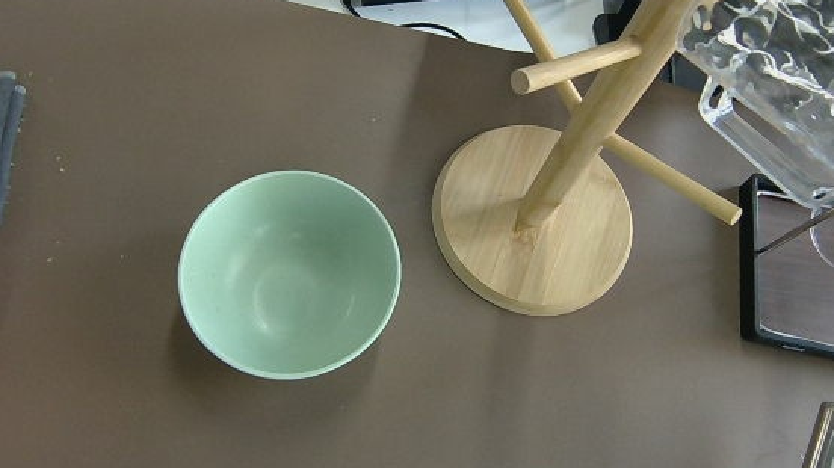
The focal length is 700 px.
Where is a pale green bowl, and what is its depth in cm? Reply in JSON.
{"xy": [290, 270], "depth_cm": 47.2}
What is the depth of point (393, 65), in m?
0.570
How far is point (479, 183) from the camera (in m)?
0.520
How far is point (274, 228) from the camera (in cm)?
47.0
